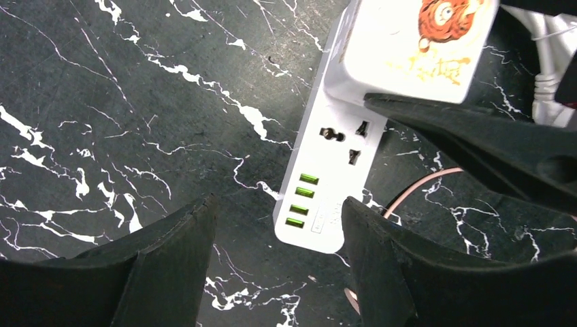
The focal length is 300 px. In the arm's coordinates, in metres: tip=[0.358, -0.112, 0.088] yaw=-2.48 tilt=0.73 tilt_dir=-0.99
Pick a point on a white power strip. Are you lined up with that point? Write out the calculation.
White power strip: at (326, 177)
Going straight down, the gripper lands at: (273, 175)
Error right in the picture: about 0.034 m
Error up in the picture: about 0.004 m
Picture right, in the arm's axes = (cos(yaw), sin(yaw)) = (cos(-2.48), sin(-2.48)) = (-0.789, -0.614)
Picture up, in the arm's axes = (-sin(yaw), cos(yaw)) = (0.614, -0.789)
Move = error right * picture right + error up * picture up = 0.034 * (-0.789, -0.614) + 0.004 * (0.614, -0.789) = (-0.024, -0.024) m
New position = tip + move = (0.358, -0.112) + (-0.024, -0.024) = (0.334, -0.136) m
Length of the move = sqrt((-0.024)^2 + (-0.024)^2) = 0.034 m
Lined up (within 0.02 m)? 0.034 >= 0.02, so no
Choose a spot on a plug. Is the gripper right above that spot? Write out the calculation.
Plug: at (415, 44)
Going straight down, the gripper lands at: (273, 175)
Error right in the picture: about 0.056 m
Error up in the picture: about 0.072 m
Picture right, in the arm's axes = (cos(yaw), sin(yaw)) = (cos(-2.48), sin(-2.48)) = (-0.789, -0.614)
Picture up, in the arm's axes = (-sin(yaw), cos(yaw)) = (0.614, -0.789)
Move = error right * picture right + error up * picture up = 0.056 * (-0.789, -0.614) + 0.072 * (0.614, -0.789) = (0.000, -0.091) m
New position = tip + move = (0.358, -0.112) + (0.000, -0.091) = (0.358, -0.203) m
Length of the move = sqrt(0.000^2 + (-0.091)^2) = 0.091 m
Lined up (within 0.02 m)? 0.091 >= 0.02, so no
